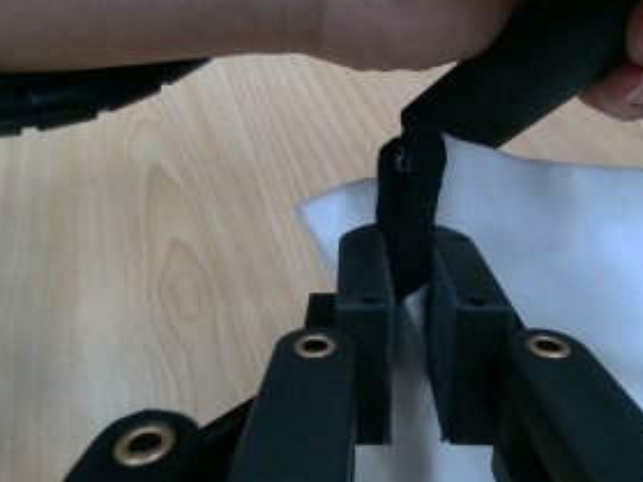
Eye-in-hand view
The estimated depth of the surface at (425, 185) from the camera is four inches.
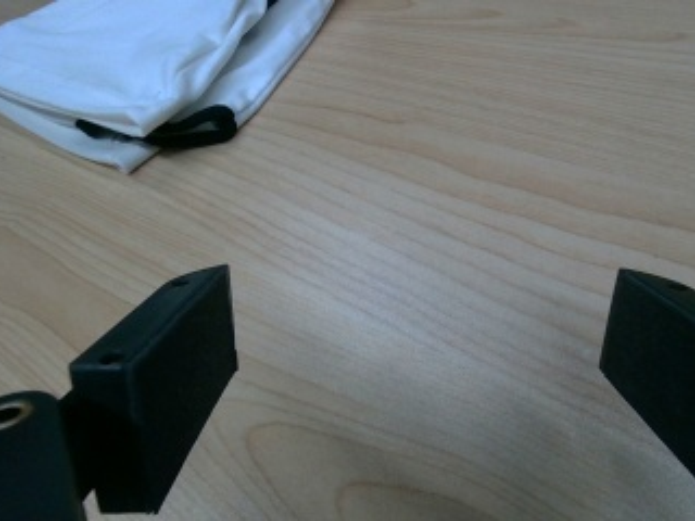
The estimated depth of the cloth @ (120, 66) from the camera is nine inches.
